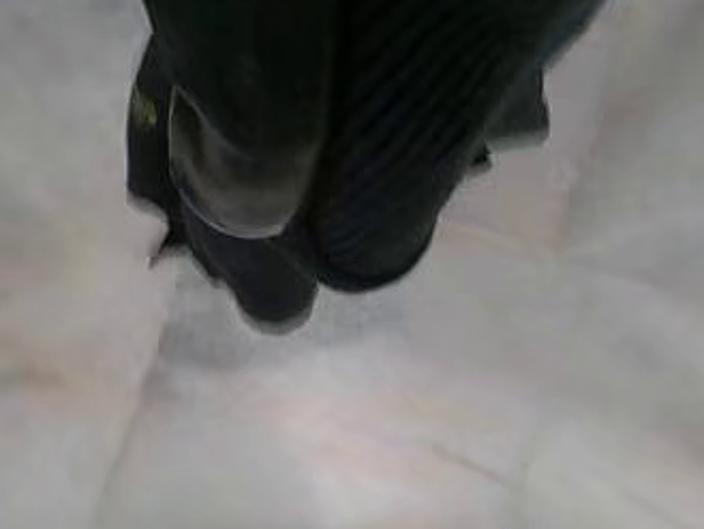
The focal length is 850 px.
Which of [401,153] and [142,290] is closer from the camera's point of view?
[401,153]

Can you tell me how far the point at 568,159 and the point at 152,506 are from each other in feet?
1.309

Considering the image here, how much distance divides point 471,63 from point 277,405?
1.835ft

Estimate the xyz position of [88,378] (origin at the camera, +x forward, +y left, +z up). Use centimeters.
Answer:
(62.4, 19.8, -8.5)

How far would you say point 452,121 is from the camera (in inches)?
2.66

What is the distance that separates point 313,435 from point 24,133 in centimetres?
30.0

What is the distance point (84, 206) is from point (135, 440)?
17.9 centimetres

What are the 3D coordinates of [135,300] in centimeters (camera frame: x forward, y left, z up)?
(61.6, 16.0, -2.7)

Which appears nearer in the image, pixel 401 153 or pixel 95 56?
pixel 401 153

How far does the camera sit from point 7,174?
1.970 feet

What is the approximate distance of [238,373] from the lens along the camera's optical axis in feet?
2.028

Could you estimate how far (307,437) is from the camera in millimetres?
610

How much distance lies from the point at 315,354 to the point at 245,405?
6.8cm

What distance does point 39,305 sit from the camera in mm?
615

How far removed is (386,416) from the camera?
0.611 metres

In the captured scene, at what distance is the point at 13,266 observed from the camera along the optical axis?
2.003 ft

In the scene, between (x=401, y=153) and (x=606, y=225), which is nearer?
(x=401, y=153)

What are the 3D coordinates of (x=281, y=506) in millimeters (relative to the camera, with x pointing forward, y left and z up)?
(626, 53, -179)

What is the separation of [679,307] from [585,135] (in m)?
0.137

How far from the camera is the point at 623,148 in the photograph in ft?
1.972

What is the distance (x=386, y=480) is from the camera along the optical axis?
24.28 inches
